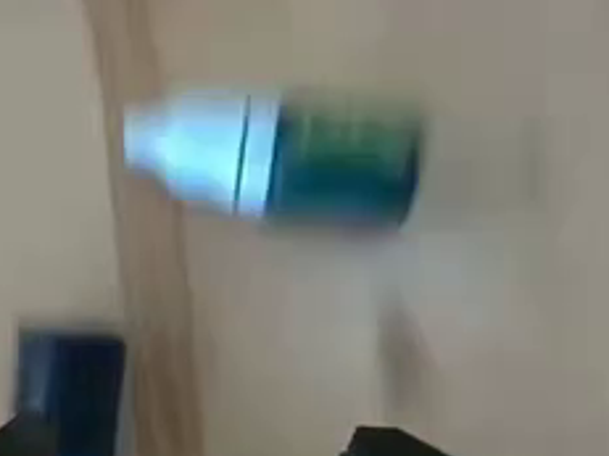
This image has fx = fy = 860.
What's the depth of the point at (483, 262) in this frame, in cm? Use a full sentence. In this image, the depth of the point at (483, 262) is roughly 15.8 centimeters.
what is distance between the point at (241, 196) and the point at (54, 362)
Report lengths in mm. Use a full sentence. A straight line from the point at (241, 196) to the point at (54, 362) would be 41 millimeters long.
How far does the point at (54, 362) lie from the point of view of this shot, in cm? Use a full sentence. The point at (54, 362) sits 13.3 centimeters from the camera.
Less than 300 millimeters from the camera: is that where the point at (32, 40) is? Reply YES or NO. YES
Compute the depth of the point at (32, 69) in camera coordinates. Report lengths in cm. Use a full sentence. The camera is separated from the point at (32, 69) by 15.7 centimeters.
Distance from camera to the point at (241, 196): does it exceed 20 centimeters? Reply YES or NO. NO
